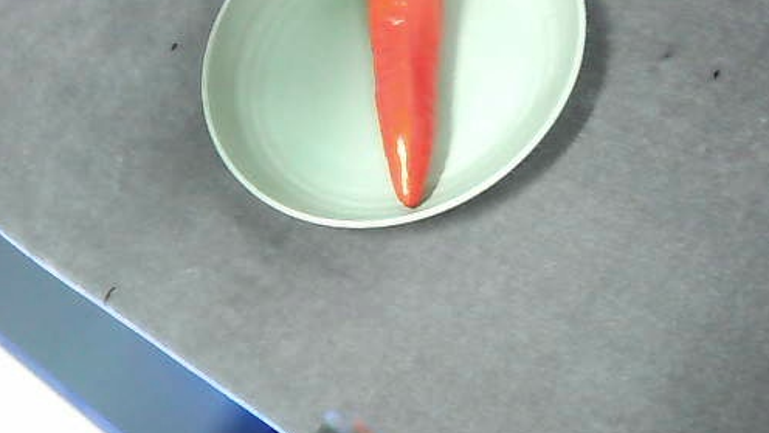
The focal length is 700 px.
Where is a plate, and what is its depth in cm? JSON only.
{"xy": [287, 64], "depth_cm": 40.2}
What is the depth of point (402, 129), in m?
0.34
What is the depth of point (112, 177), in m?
0.41
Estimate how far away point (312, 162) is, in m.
0.38
